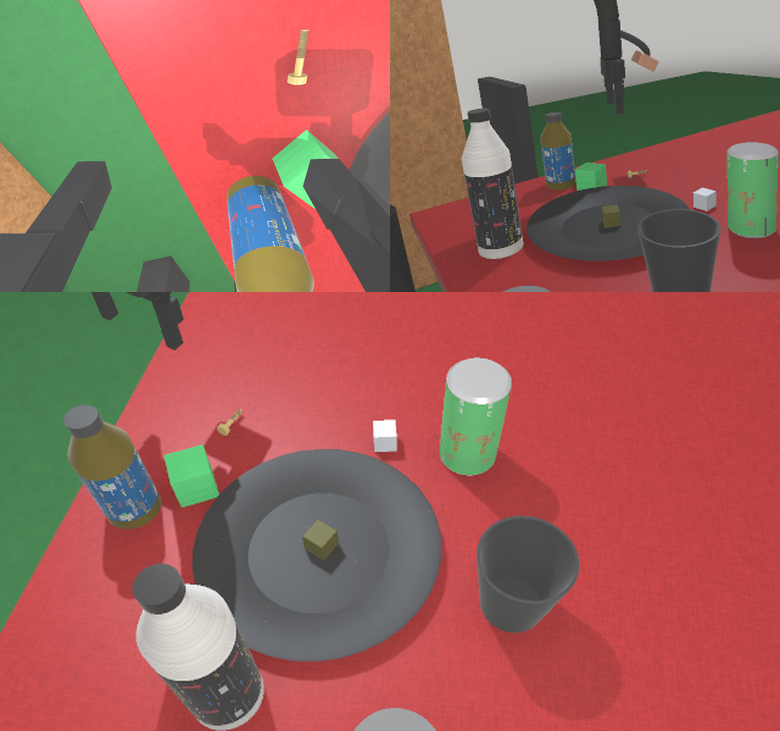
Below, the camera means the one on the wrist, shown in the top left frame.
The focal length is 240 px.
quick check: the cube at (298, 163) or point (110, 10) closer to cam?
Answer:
Point (110, 10).
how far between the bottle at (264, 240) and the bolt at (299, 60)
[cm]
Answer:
14.1cm.
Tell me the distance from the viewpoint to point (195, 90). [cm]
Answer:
20.9cm.
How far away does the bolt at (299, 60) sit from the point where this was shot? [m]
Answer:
0.184m.
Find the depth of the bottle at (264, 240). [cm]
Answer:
19.0cm.
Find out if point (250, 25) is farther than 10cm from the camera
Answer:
Yes.
